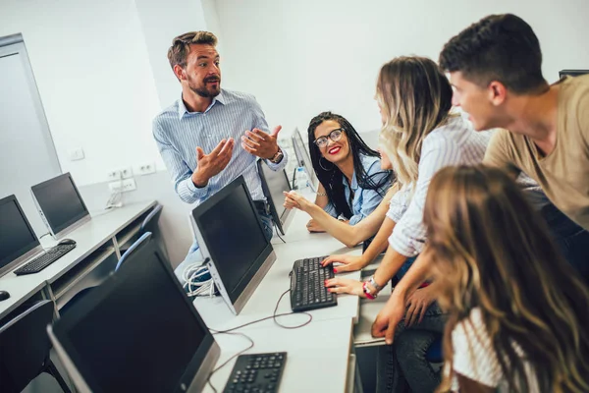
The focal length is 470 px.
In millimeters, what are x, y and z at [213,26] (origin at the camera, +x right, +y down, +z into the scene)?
(-607, -1277, 3527)

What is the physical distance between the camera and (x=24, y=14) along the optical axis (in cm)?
377

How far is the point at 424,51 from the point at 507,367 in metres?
3.01

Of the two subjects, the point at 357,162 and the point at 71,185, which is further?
the point at 71,185

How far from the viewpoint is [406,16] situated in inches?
138

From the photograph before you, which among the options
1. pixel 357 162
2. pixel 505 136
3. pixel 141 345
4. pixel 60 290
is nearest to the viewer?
pixel 141 345

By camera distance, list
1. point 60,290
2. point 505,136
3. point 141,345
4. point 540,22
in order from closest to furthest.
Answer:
point 141,345 < point 505,136 < point 60,290 < point 540,22

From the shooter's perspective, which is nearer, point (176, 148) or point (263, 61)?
point (176, 148)

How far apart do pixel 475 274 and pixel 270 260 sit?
3.62ft

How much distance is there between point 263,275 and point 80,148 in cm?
284

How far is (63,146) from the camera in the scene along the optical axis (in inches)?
158

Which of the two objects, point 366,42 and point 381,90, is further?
point 366,42

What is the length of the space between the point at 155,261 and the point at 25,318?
3.75 feet

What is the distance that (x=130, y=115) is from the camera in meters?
3.88

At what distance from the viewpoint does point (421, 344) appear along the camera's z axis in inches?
61.6

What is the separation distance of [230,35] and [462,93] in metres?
2.79

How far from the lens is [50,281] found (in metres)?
2.57

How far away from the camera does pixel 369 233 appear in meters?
1.94

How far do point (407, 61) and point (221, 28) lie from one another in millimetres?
2562

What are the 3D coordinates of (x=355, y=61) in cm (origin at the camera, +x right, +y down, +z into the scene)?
(47, -104, 362)

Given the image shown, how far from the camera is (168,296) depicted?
118 centimetres

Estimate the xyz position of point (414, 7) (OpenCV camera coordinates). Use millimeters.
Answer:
(888, -1396, 3475)

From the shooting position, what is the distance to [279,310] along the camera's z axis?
60.4 inches
